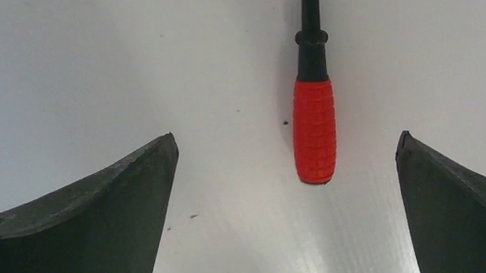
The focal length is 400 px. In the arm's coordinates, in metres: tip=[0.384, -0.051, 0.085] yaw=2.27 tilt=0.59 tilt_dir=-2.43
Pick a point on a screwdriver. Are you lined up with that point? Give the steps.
Screwdriver: at (312, 118)
Going straight down, the gripper lands at: (287, 87)
Gap right in the picture ≈ 0.013 m
Gap up in the picture ≈ -0.011 m
Picture right, in the arm's axes = (cos(yaw), sin(yaw)) = (cos(2.27), sin(2.27)) = (-0.644, 0.765)
Picture up, in the arm's axes = (-sin(yaw), cos(yaw)) = (-0.765, -0.644)
Move = gap right × picture right + gap up × picture up = 0.013 × (-0.644, 0.765) + (-0.011) × (-0.765, -0.644) = (0.000, 0.017) m
New position = tip + move = (0.384, -0.051) + (0.000, 0.017) = (0.384, -0.034) m
Distance to move = √(0.000² + 0.017²) = 0.017 m
Lined up (within 0.02 m)? 0.017 < 0.02, so yes
